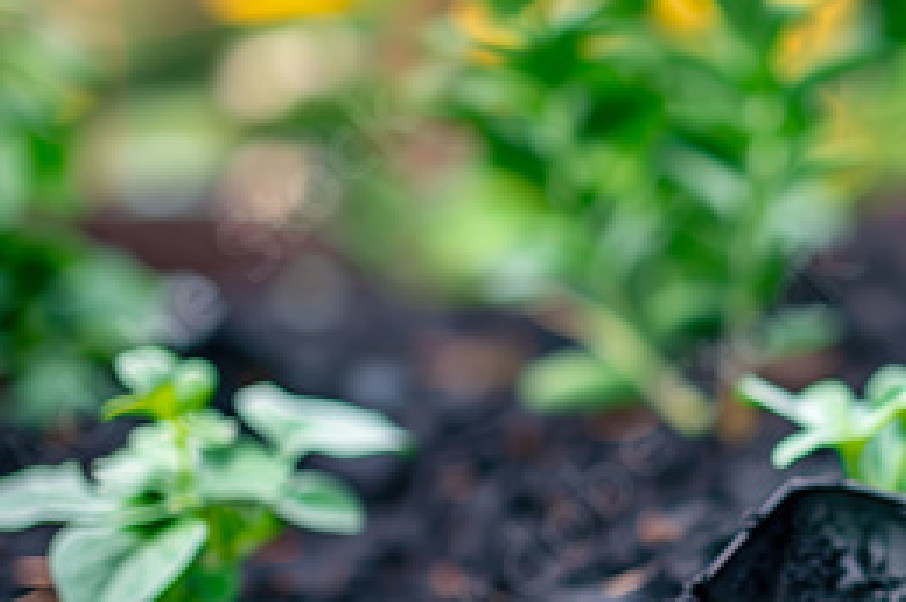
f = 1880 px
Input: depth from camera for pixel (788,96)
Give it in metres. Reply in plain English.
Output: Around 0.587 m.
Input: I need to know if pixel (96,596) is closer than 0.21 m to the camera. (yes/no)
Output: no
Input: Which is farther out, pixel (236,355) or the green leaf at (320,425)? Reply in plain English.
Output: Pixel (236,355), I'd say.
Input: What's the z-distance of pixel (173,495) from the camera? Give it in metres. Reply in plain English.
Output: Estimated at 0.443 m.
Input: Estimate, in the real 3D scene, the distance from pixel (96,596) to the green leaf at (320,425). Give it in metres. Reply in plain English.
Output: Around 0.070 m.
